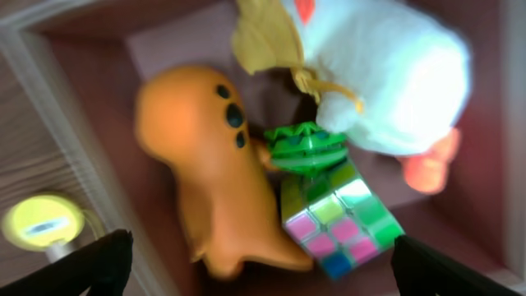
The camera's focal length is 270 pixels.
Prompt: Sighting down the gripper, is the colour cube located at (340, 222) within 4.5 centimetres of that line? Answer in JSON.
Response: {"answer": false}

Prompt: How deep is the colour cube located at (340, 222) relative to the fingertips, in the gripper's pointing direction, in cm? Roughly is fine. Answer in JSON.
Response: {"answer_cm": 6}

